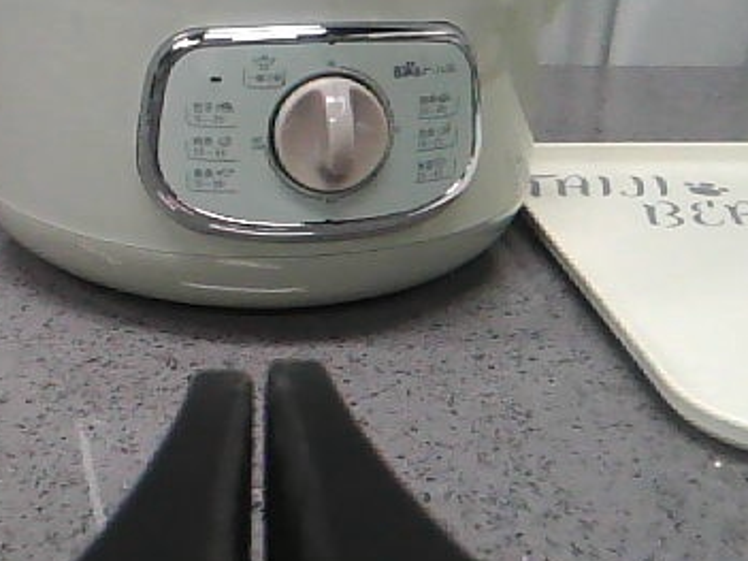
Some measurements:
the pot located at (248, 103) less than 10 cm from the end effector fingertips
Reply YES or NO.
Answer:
NO
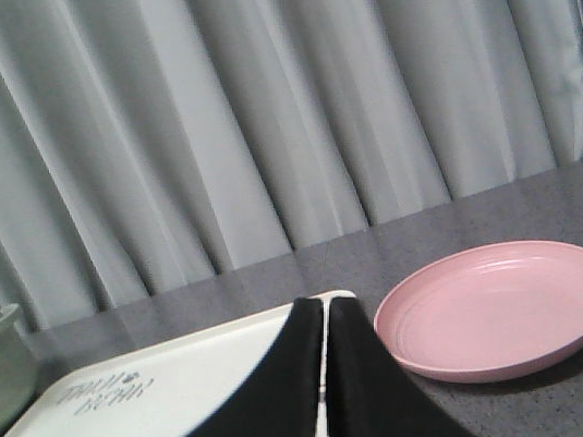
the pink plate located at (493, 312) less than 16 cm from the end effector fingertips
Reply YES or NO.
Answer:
NO
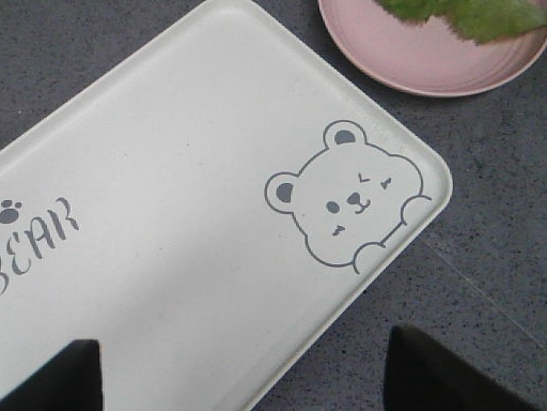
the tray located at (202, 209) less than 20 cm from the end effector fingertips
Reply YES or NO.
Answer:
NO
